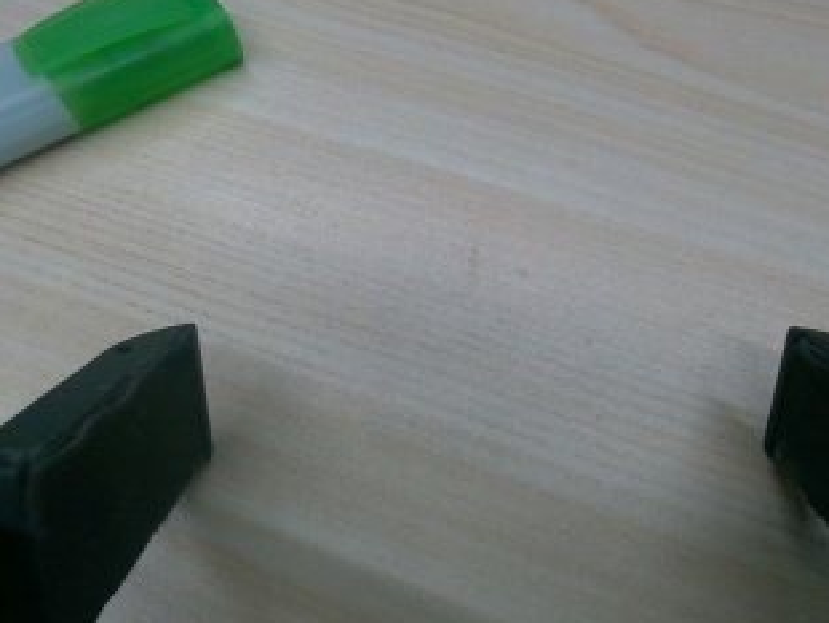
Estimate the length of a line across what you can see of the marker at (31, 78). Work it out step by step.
Real span ≈ 2.4 cm
Edges: (14, 38), (59, 141)
Span in the image = √((59 − 14)² + (141 − 38)²) = 112 px
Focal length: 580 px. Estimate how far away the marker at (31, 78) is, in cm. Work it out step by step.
Distance from the camera = focal length × real span / span in the image = 580 × 2.4 / 112 = 12.4 cm
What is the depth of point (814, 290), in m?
0.110
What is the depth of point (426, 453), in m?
0.097
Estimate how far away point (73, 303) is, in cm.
10.9
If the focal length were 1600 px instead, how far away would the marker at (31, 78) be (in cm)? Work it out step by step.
Distance from the camera = focal length × real span / span in the image = 1600 × 2.4 / 112 = 34.3 cm
